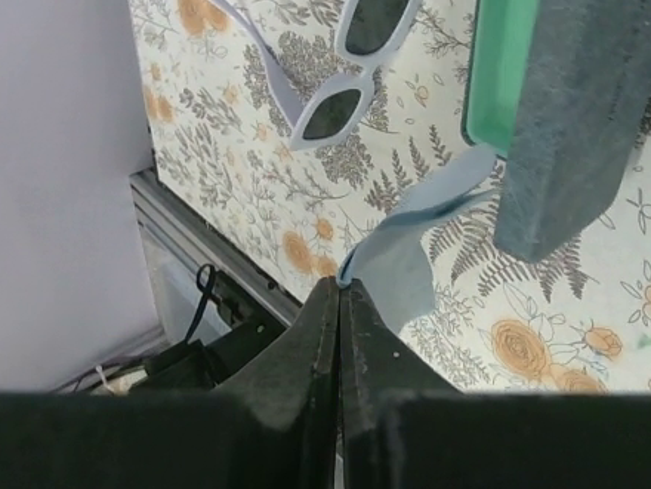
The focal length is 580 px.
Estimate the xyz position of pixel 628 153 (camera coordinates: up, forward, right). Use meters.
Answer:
(0.035, 0.217, 0.117)

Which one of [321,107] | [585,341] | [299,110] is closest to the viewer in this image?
[585,341]

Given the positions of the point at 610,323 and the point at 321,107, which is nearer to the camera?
the point at 610,323

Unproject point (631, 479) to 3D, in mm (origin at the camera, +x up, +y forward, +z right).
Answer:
(-12, 30, 16)

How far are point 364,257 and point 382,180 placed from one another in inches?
9.09

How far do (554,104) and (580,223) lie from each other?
2.52 inches

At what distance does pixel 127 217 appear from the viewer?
793 mm

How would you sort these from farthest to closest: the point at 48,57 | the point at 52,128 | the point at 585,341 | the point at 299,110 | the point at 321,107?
the point at 52,128
the point at 48,57
the point at 299,110
the point at 321,107
the point at 585,341

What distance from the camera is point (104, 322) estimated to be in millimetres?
862

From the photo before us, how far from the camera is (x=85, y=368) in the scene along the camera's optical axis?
88.1 centimetres

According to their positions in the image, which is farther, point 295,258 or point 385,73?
point 295,258

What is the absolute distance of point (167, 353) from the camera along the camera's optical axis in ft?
1.751

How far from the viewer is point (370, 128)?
0.362m

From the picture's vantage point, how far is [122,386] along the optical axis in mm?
846

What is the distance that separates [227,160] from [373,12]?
274 millimetres

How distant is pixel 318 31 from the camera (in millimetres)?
361

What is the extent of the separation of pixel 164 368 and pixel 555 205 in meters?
0.413

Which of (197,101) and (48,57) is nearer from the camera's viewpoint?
(197,101)

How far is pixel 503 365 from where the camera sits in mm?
357

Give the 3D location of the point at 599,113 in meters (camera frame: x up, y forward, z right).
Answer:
(0.042, 0.180, 0.088)

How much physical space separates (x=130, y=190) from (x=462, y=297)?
0.546 meters

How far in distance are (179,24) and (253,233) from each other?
0.196 m

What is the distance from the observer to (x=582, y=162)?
0.188m
